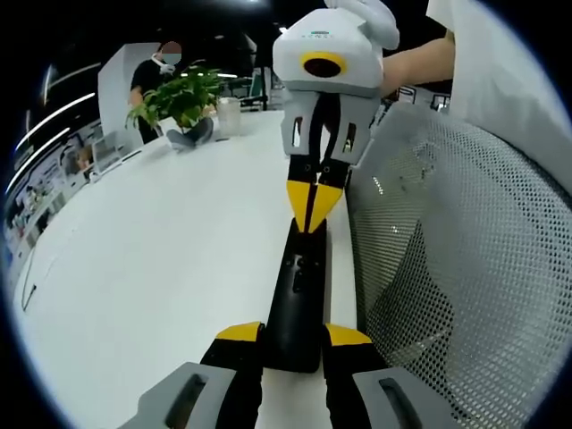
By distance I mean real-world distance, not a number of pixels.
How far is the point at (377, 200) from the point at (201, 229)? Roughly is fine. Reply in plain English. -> About 22 cm.
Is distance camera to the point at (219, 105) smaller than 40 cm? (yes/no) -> No
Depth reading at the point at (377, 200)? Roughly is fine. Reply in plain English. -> That's 22 cm.
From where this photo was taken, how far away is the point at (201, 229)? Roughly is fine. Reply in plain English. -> Approximately 21 cm.
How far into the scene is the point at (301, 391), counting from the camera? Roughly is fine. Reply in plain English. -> The point at (301, 391) sits about 9 cm away.
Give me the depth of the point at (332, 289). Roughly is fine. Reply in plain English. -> Close to 15 cm.
